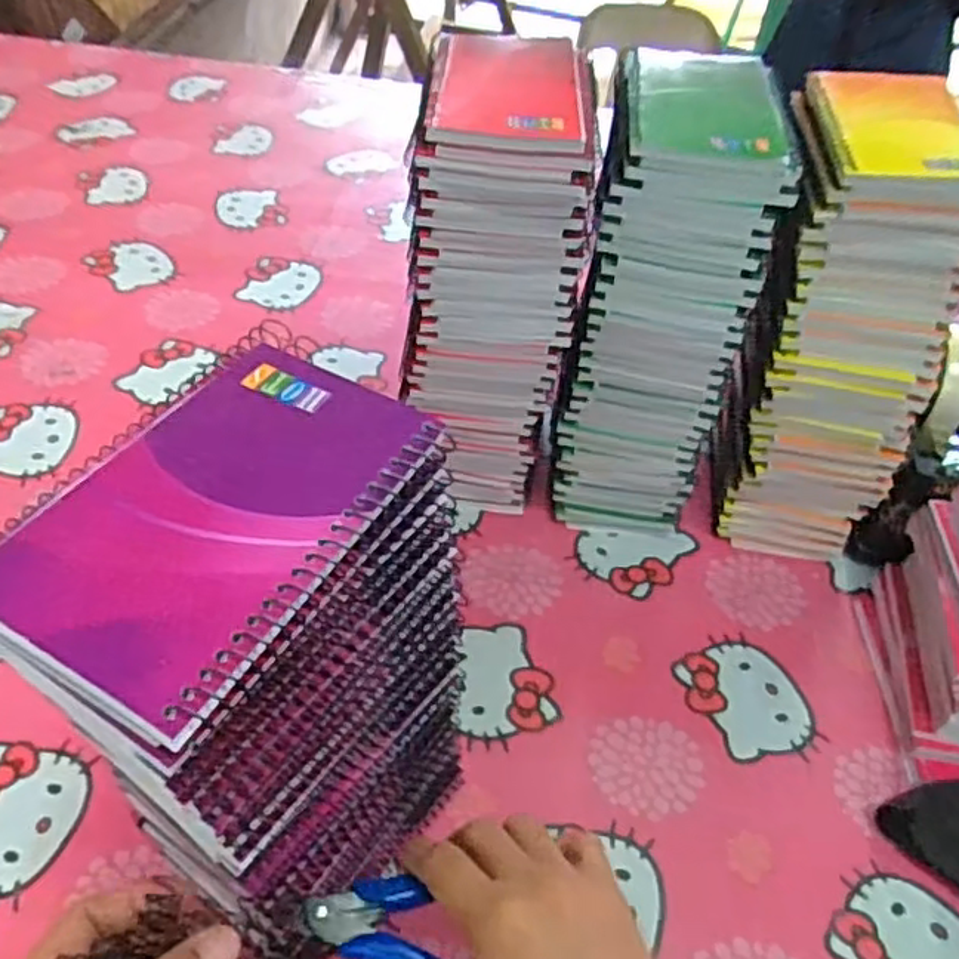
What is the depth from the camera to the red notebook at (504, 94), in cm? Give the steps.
Edge pixels: (427, 95), (581, 95)
Real size across the view ≈ 8.5 cm
Apparent size = 581 - 427 = 154 px
Focal length ≈ 860 px
Depth = focal length · real size / apparent size = 860 · 8.5 / 154 = 47.5 cm
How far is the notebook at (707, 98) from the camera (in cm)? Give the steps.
Edge pixels: (626, 106), (785, 114)
Real size across the view ≈ 8.9 cm
Apparent size = √((785 - 626)² + (114 - 106)²) = 159 px
Depth = focal length · real size / apparent size = 860 · 8.9 / 159 = 48.1 cm
